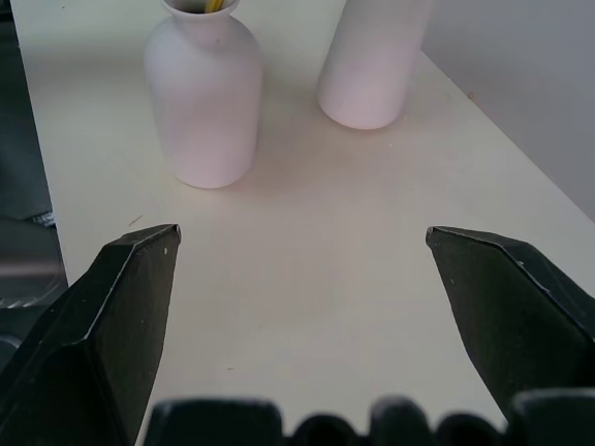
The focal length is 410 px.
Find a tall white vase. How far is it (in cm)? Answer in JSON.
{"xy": [379, 43], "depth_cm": 30.5}
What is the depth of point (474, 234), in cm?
8.5
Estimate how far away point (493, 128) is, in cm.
40.0
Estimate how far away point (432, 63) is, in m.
0.45
